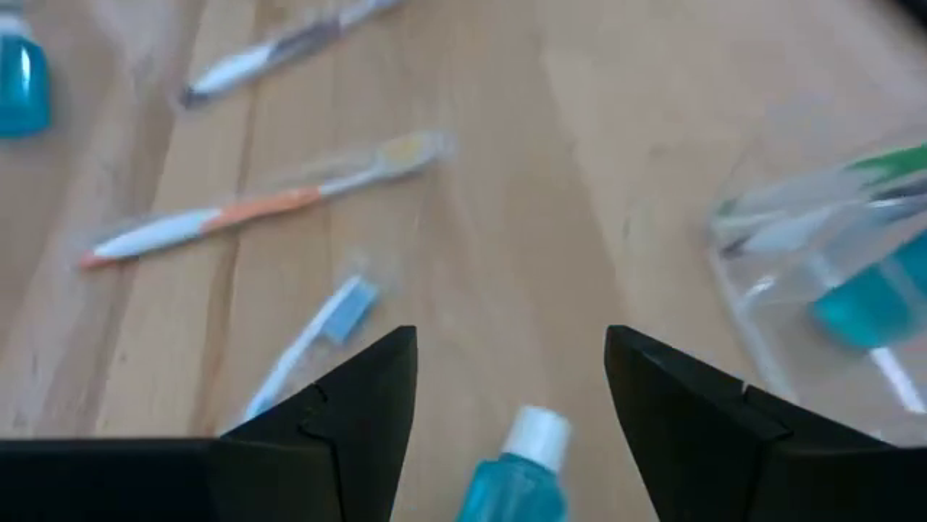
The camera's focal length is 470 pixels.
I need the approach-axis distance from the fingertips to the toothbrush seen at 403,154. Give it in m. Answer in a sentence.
Depth-wise, along the approach, the toothbrush seen at 403,154 lies in front of the fingers by 0.159m.

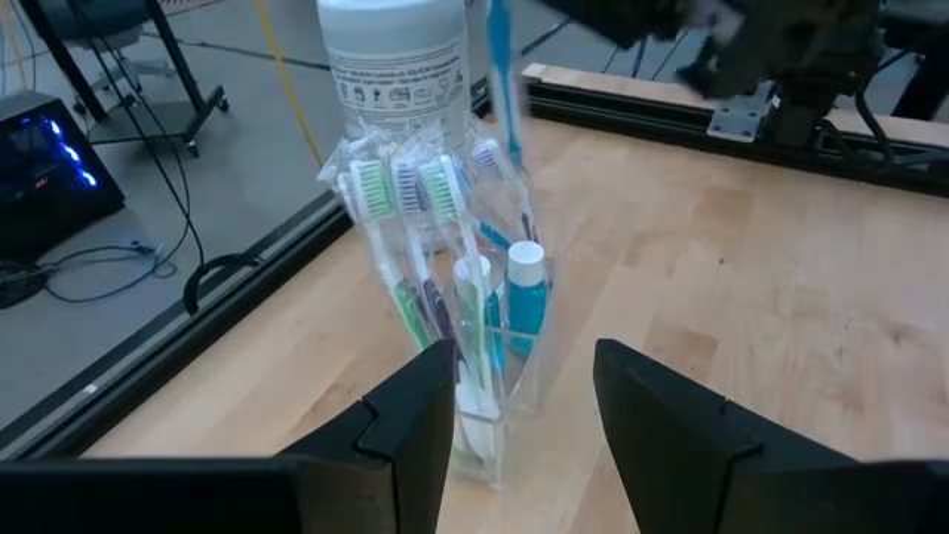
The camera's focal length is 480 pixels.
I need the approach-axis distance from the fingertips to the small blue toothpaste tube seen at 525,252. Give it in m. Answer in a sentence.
Depth-wise, along the approach, the small blue toothpaste tube seen at 525,252 lies in front of the fingers by 0.186m.

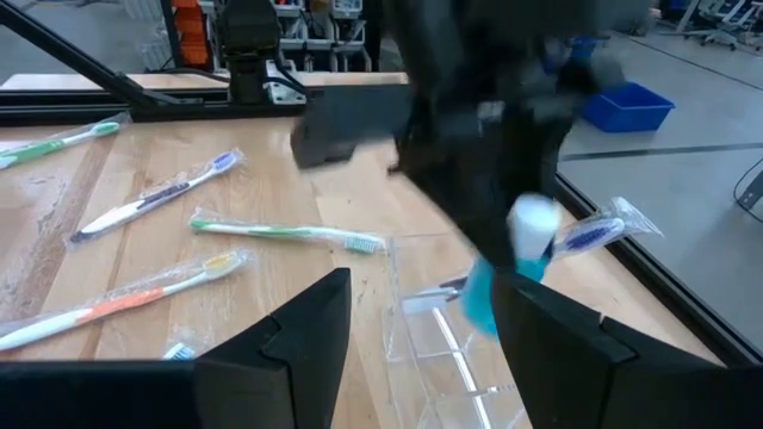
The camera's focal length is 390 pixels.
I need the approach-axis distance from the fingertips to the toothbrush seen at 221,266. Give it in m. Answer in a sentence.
Depth-wise, along the approach, the toothbrush seen at 221,266 lies in front of the fingers by 0.201m.

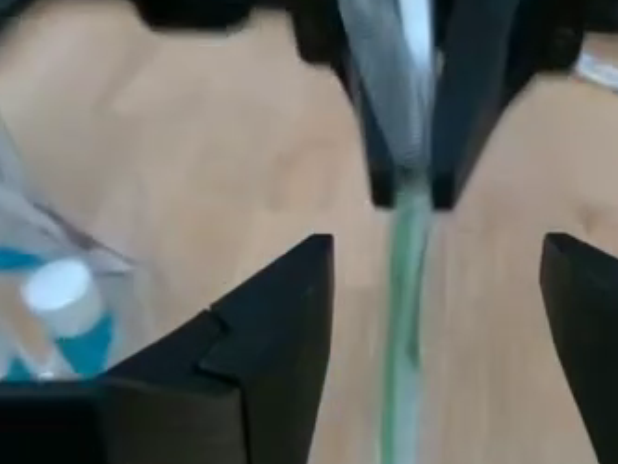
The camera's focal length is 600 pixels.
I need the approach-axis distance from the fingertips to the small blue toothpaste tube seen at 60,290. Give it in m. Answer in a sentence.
Depth-wise, along the approach, the small blue toothpaste tube seen at 60,290 lies in front of the fingers by 0.092m.

